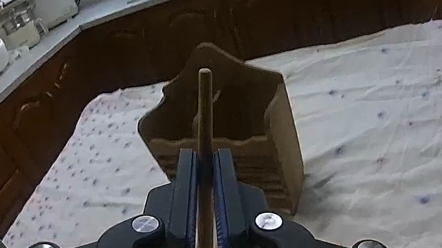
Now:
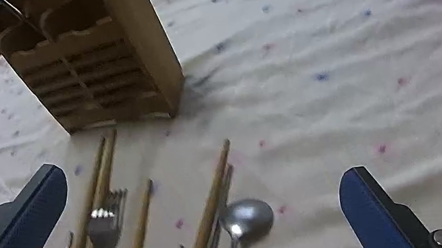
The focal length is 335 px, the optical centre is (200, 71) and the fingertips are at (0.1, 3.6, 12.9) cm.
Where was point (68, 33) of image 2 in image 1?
[220, 139]
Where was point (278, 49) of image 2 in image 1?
[390, 163]
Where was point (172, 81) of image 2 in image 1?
[297, 182]
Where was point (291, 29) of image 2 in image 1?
[402, 144]
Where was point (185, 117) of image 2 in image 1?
[305, 216]
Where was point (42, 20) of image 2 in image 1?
[194, 122]
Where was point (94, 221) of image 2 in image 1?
out of view
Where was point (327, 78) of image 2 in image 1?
[428, 202]
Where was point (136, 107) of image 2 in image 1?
[264, 202]
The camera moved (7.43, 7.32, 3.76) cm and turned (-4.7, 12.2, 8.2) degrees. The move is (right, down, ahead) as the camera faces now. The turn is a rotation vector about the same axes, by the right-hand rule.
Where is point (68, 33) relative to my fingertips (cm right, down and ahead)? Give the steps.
Same point in image 1: (220, 139)
Lens distortion: too large to triangulate
Estimated depth ≈ 27.5 cm
Right of the camera ≈ -11.5 cm
Down from the camera ≈ -3.3 cm
Offset = (right, down, depth) - fingertips = (-11.5, -3.3, 27.5) - (0.1, 3.6, 12.9) = (-11.6, -6.9, 14.6) cm
If I closed now, would that point be between the fingertips? no
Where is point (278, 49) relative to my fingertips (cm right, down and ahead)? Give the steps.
Same point in image 1: (390, 163)
Lens distortion: too large to triangulate
Estimated depth ≈ 33.8 cm
Right of the camera ≈ 8.1 cm
Down from the camera ≈ -2.3 cm
Offset = (right, down, depth) - fingertips = (8.1, -2.3, 33.8) - (0.1, 3.6, 12.9) = (8.0, -5.9, 20.9) cm
If I closed now, would that point be between the fingertips? no
